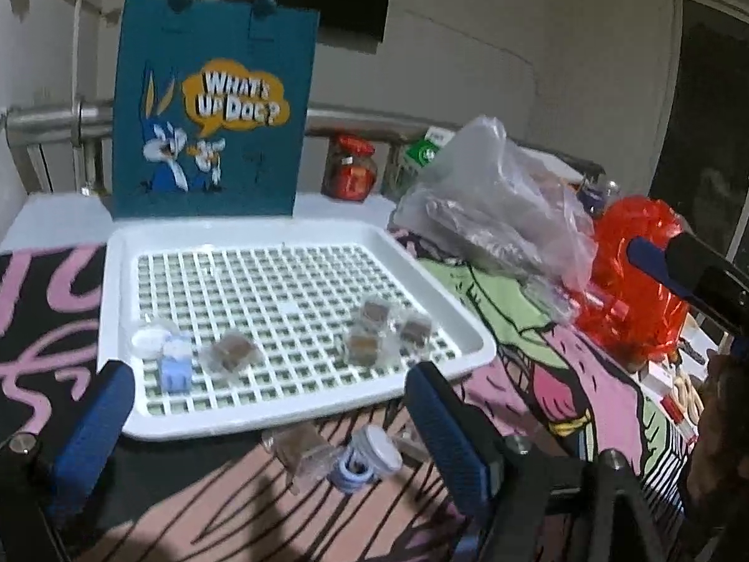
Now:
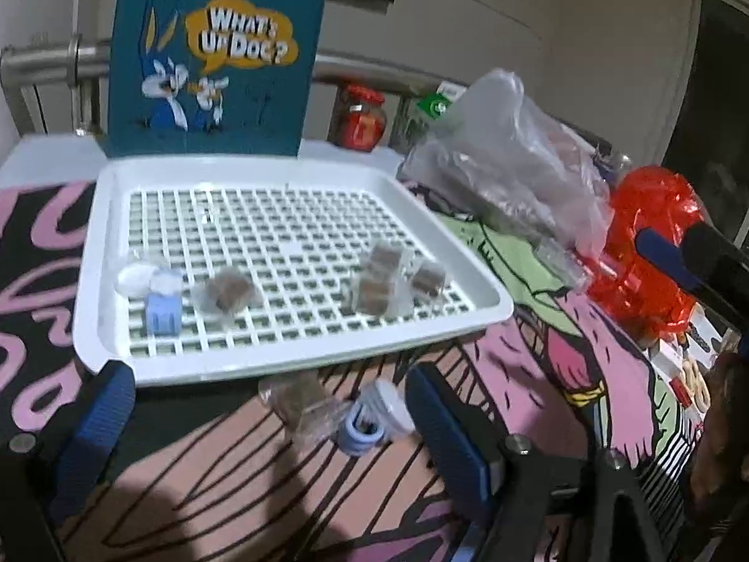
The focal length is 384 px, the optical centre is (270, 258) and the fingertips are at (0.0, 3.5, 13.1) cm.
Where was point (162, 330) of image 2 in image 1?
[175, 388]
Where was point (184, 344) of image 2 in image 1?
[195, 401]
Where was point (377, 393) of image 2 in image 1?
[367, 439]
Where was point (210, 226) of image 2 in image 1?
[214, 288]
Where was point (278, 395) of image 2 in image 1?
[279, 442]
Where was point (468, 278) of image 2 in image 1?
[454, 325]
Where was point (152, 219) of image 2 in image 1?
[159, 282]
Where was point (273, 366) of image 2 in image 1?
[275, 419]
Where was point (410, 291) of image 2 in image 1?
[399, 342]
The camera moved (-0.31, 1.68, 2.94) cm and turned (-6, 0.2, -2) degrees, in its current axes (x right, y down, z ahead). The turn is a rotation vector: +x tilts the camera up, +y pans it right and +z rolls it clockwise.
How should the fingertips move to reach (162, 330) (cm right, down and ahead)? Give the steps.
In image 1: (175, 388)
Lens distortion: too large to triangulate
Estimated depth ≈ 21.5 cm
Right of the camera ≈ -6.3 cm
Down from the camera ≈ 4.2 cm
Offset = (right, down, depth) - fingertips = (-6.3, 4.2, 21.5) - (0.0, 3.5, 13.1) = (-6.3, 0.7, 8.4) cm
Between the fingers? no
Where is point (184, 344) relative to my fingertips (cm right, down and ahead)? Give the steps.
In image 1: (195, 401)
Lens distortion: too large to triangulate
Estimated depth ≈ 22.1 cm
Right of the camera ≈ -5.1 cm
Down from the camera ≈ 5.1 cm
Offset = (right, down, depth) - fingertips = (-5.1, 5.1, 22.1) - (0.0, 3.5, 13.1) = (-5.1, 1.6, 9.0) cm
Between the fingers? no
